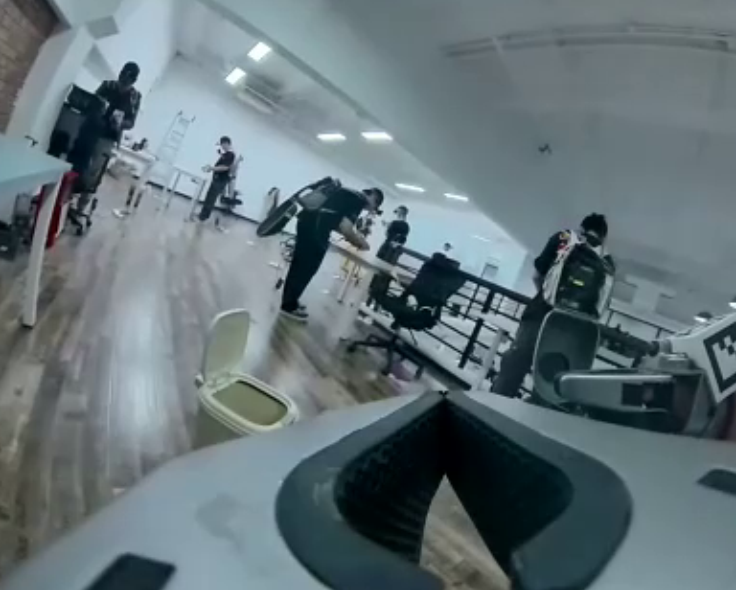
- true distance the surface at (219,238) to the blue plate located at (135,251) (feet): not found
- which farther the surface at (179,341) or the surface at (460,112): surface at (460,112)
- sensor-to-bin located at (236,397) distance (feet): 3.0
- the surface at (608,54) camera range (feet): 5.1
